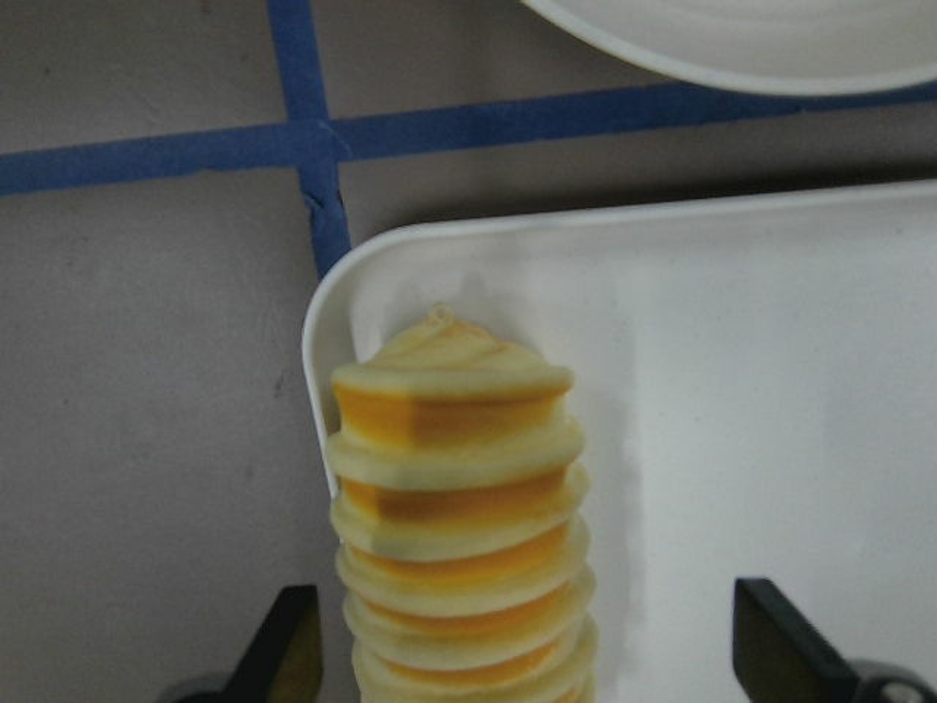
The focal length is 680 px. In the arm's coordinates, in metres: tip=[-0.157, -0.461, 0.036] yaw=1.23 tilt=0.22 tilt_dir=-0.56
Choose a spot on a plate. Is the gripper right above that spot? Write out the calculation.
Plate: pixel (747, 340)
Spot straight below the gripper: (521, 595)
Offset right in the image ~ 0.060 m
Offset up in the image ~ 0.050 m
Image right, in the arm's axes = (cos(yaw), sin(yaw)) = (cos(1.23), sin(1.23)) = (0.334, 0.942)
Image up, in the arm's axes = (-sin(yaw), cos(yaw)) = (-0.942, 0.334)
Move = offset right * image right + offset up * image up = 0.060 * (0.334, 0.942) + 0.050 * (-0.942, 0.334) = (-0.027, 0.073) m
New position = tip + move = (-0.157, -0.461) + (-0.027, 0.073) = (-0.184, -0.388) m
Distance to move = sqrt((-0.027)**2 + 0.073**2) = 0.078 m
Lined up (within 0.02 m)? 0.078 >= 0.02, so no
